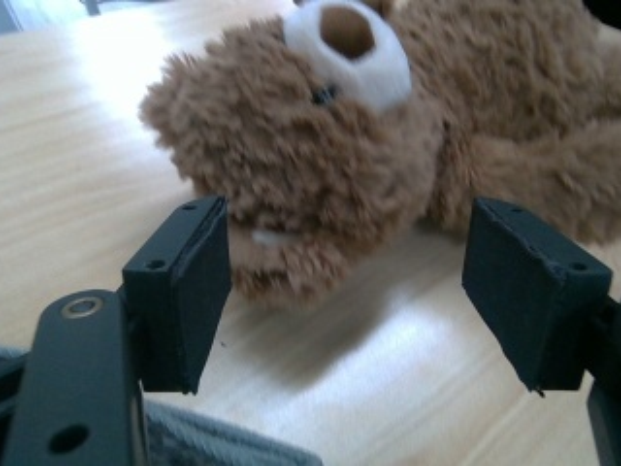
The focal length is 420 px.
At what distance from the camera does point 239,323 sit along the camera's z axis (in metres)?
0.214

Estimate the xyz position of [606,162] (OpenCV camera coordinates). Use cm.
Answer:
(13.4, -3.2, 18.6)

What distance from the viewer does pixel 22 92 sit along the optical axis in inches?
13.67

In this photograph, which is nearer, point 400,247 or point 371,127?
point 371,127

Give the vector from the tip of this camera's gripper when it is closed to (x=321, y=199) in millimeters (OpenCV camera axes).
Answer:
(-3, -10, 70)

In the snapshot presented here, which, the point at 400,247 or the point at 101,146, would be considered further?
the point at 101,146

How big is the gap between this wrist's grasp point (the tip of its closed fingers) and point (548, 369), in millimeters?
56

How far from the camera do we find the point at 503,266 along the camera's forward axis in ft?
0.287

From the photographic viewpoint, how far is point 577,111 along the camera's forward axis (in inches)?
8.93

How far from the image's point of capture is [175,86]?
0.194 metres

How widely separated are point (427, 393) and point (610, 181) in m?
0.127

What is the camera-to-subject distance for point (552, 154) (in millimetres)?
201

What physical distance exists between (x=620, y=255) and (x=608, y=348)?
0.227m

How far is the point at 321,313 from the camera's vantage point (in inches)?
8.57

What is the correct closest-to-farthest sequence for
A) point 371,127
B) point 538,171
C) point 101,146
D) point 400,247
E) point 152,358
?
point 152,358 → point 371,127 → point 538,171 → point 400,247 → point 101,146

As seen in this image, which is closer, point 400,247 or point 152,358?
point 152,358

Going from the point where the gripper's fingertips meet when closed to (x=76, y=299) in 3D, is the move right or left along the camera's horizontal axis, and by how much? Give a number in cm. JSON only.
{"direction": "left", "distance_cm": 4.9}

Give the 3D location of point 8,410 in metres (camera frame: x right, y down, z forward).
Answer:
(-0.046, 0.027, 0.066)

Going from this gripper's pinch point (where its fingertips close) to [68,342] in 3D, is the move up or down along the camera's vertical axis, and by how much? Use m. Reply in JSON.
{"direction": "down", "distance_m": 0.021}

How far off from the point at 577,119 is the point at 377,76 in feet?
0.425

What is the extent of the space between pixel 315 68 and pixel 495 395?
16.6cm

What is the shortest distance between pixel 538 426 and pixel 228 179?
0.571 feet

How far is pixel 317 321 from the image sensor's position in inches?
8.46

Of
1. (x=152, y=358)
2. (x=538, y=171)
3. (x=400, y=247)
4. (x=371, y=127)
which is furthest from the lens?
(x=400, y=247)

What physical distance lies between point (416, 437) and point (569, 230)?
0.121 metres

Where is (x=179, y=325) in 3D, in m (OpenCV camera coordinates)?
(-0.024, 0.017, 0.077)

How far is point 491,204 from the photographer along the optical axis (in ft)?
0.317
